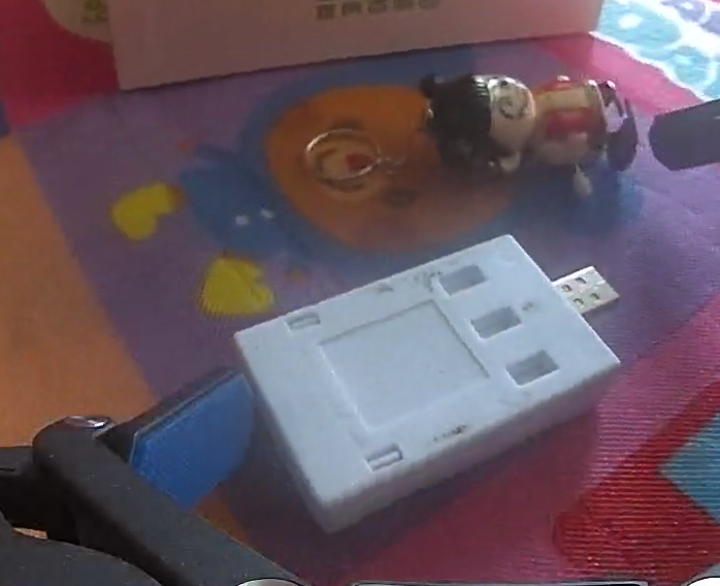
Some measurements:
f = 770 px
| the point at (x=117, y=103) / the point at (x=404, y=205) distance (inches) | 4.6 |
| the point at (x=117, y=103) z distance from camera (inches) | 10.4 |
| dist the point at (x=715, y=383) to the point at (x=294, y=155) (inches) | 5.7 |
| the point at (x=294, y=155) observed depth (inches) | 9.6 |
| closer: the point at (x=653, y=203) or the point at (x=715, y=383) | point at (x=715, y=383) |
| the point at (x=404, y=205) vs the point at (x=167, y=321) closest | point at (x=167, y=321) |
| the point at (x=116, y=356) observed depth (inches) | 7.5 |
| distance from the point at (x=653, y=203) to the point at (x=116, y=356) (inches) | 6.5 |
